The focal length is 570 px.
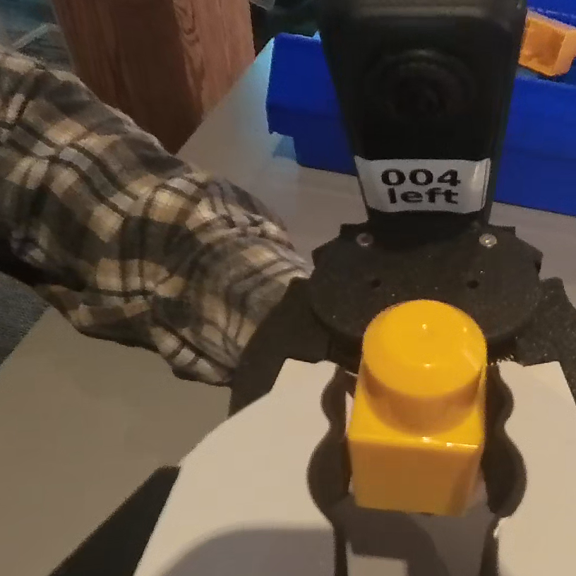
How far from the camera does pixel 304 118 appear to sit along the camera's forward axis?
1.561ft

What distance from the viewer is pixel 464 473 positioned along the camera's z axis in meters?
0.12

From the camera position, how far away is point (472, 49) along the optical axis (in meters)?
0.13

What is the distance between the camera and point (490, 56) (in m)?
0.13

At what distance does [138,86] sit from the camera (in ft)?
2.76

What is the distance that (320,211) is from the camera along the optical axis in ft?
1.53

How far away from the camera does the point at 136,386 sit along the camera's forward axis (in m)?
0.35
